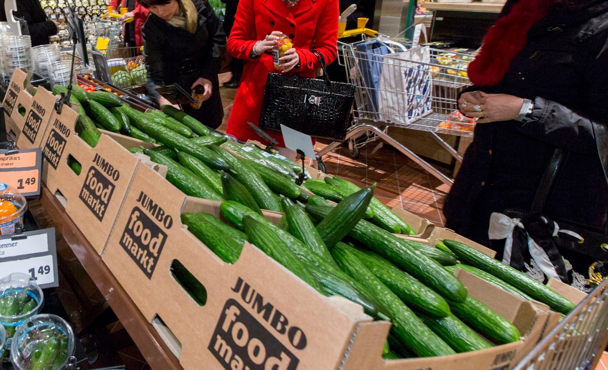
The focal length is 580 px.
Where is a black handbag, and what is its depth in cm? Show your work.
Location: (308, 104)
Edge pixels: (264, 100), (351, 108)
Apparent size = sqrt((351 - 264)^2 + (108 - 100)^2) = 87 px
True size ≈ 31.3 cm
Depth = focal length * true size / apparent size = 580 * 31.3 / 87 = 208.7 cm
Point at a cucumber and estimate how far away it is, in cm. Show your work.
Location: (402, 257)
Edge pixels: (307, 206), (465, 294)
Apparent size = sqrt((465 - 307)^2 + (294 - 206)^2) = 181 px
True size ≈ 32.7 cm
Depth = focal length * true size / apparent size = 580 * 32.7 / 181 = 104.8 cm
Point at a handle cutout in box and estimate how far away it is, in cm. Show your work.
Location: (188, 282)
Edge pixels: (171, 262), (205, 303)
Apparent size = sqrt((205 - 171)^2 + (303 - 262)^2) = 53 px
True size ≈ 9.4 cm
Depth = focal length * true size / apparent size = 580 * 9.4 / 53 = 102.9 cm
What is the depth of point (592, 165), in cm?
147.2
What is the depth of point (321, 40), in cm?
215.2
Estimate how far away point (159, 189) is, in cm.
105.4
